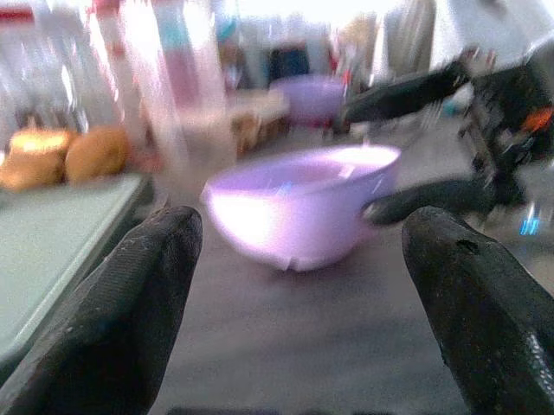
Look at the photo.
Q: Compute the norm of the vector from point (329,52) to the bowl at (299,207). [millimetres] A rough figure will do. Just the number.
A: 592
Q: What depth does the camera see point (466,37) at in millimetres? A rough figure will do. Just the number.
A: 513
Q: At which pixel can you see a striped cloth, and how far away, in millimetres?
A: Not found
